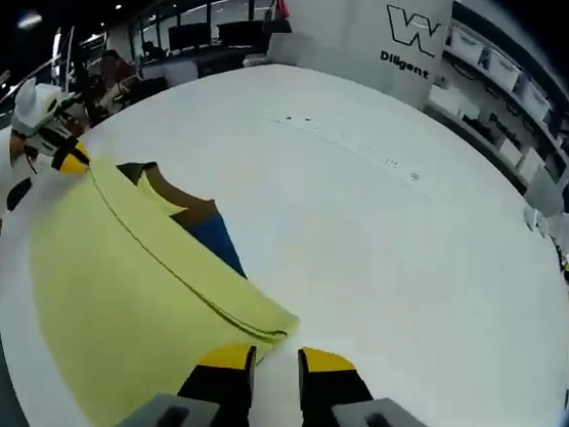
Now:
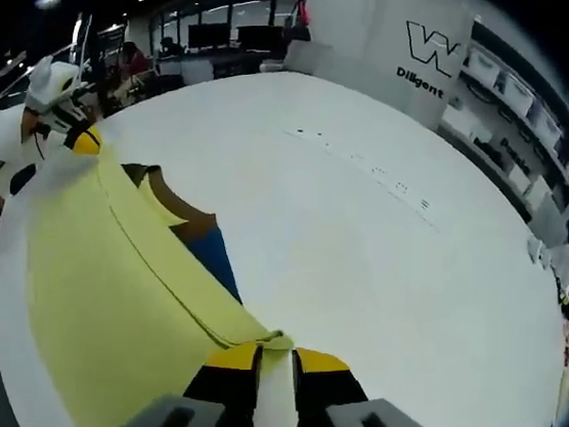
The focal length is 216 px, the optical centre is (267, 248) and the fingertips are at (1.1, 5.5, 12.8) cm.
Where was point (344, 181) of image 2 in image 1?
[334, 161]
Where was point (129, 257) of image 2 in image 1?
[133, 251]
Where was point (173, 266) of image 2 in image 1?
[176, 251]
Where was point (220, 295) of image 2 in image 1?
[224, 274]
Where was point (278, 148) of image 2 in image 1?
[268, 136]
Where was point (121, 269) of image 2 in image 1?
[124, 261]
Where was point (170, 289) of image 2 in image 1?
[177, 275]
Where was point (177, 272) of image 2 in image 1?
[181, 257]
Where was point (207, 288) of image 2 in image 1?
[211, 268]
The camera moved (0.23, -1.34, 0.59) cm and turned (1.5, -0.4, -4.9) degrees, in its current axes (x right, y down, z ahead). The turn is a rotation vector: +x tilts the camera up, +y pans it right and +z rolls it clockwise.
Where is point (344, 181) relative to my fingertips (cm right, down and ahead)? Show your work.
Same point in image 1: (334, 161)
Lens distortion: small
Corrected for the turn = (334, 161) rotated by (-1.5, 0.4, 4.9) degrees = (342, 173)
Shift in y = 173 - 181 = -8 px, too small to triangulate
Depth ~ 24.3 cm
Right of the camera ~ 9.3 cm
Down from the camera ~ -8.1 cm
From the fingertips = (right, down, depth) - fingertips = (9.3, -8.1, 24.3) - (1.1, 5.5, 12.8) = (8.2, -13.6, 11.5) cm
Between the fingers? no
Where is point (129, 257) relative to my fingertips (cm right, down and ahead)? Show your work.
Same point in image 1: (133, 251)
Lens distortion: too large to triangulate
Depth ~ 16.7 cm
Right of the camera ~ -12.5 cm
Down from the camera ~ 0.8 cm
From the fingertips = (right, down, depth) - fingertips = (-12.5, 0.8, 16.7) - (1.1, 5.5, 12.8) = (-13.6, -4.7, 3.9) cm
Between the fingers? no
